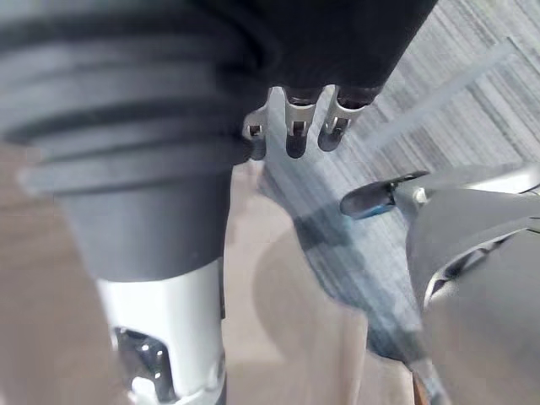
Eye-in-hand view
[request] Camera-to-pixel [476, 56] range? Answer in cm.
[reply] approx. 50.0 centimeters
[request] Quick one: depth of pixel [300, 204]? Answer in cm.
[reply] approx. 63.8 centimeters
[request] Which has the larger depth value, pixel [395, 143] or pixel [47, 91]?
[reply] pixel [395, 143]
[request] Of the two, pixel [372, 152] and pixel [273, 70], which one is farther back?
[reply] pixel [372, 152]
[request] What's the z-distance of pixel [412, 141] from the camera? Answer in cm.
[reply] approx. 54.9 centimeters
